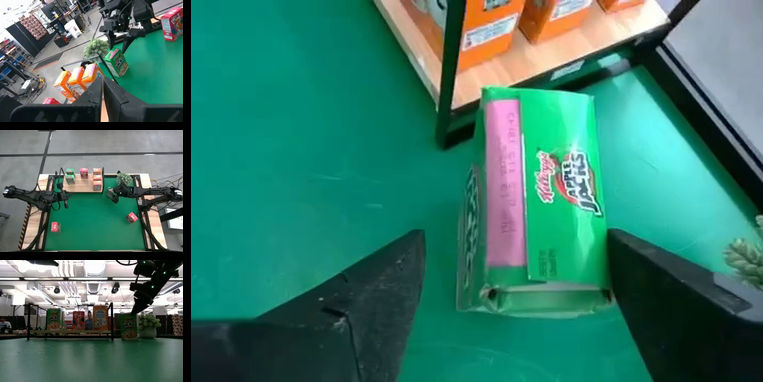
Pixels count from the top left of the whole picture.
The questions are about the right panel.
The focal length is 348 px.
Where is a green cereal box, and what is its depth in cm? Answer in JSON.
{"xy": [537, 201], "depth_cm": 9.9}
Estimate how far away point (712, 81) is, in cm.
147.2
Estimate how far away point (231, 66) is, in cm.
22.9
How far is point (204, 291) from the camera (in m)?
0.181
